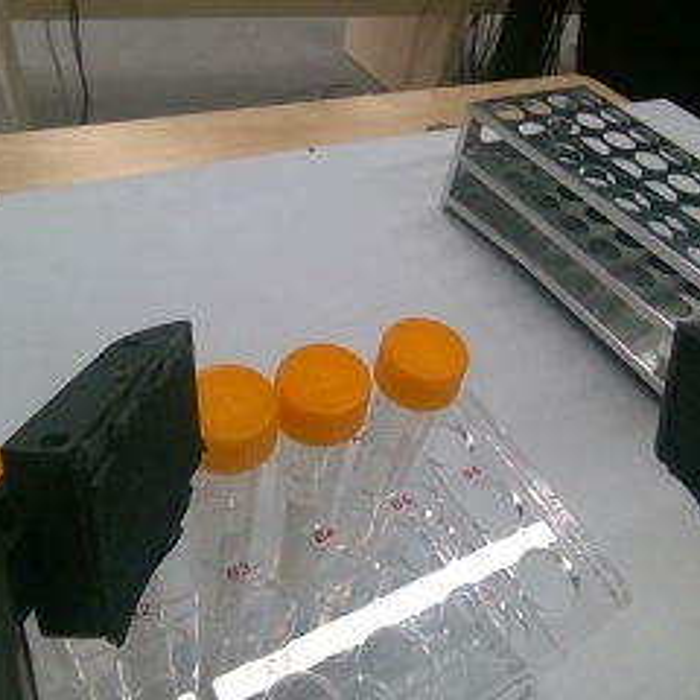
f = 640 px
Looking through the camera, how would the orange cap at [325, 386] have to move, left/right, up/down and forward/back, to end up at the test tube at [421, 354]?
1) 0.8 inches to the right, 0.3 inches up, 0.4 inches forward
2) 0.8 inches to the left, 0.3 inches up, 0.4 inches forward

1

Can you confirm whether the orange cap at [325, 386] is narrower than 1.3 inches?
1) Yes
2) No

1

